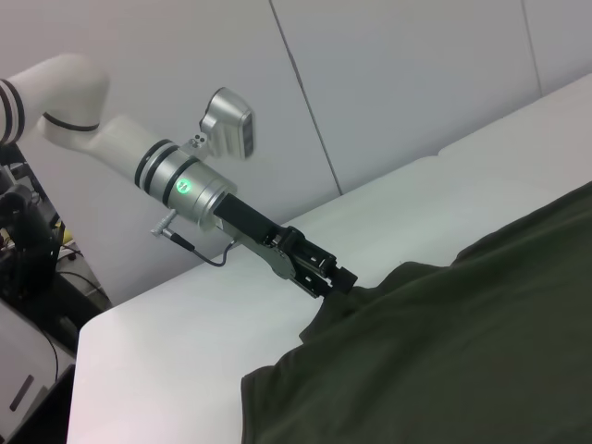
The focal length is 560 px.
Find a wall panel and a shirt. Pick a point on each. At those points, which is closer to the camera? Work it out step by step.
Wall panel: at (398, 83), depth ≈ 87.4 cm
Shirt: at (444, 351), depth ≈ 45.9 cm
Comparison: 45.9 < 87.4
Closer: shirt
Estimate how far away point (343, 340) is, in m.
0.507
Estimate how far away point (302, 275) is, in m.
0.483
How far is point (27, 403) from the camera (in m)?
1.561
